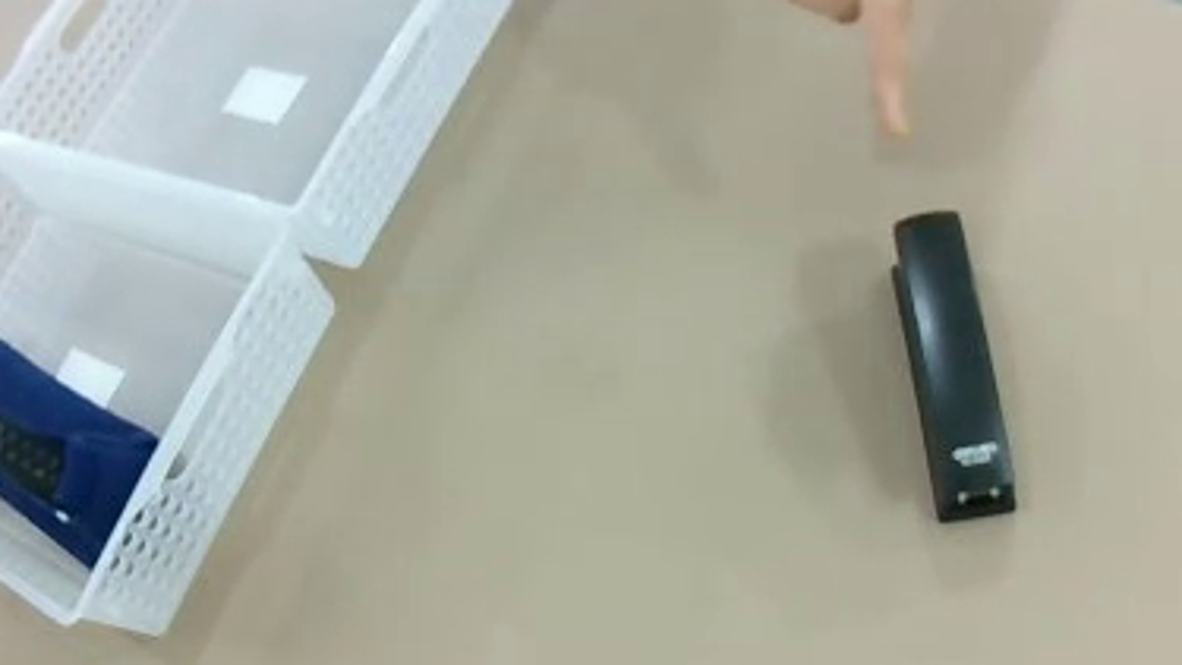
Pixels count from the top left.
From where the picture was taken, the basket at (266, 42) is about 694 mm away.
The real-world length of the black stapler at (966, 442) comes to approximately 119 mm.
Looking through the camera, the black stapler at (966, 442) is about 412 mm away.
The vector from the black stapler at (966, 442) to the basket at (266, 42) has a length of 500 mm.
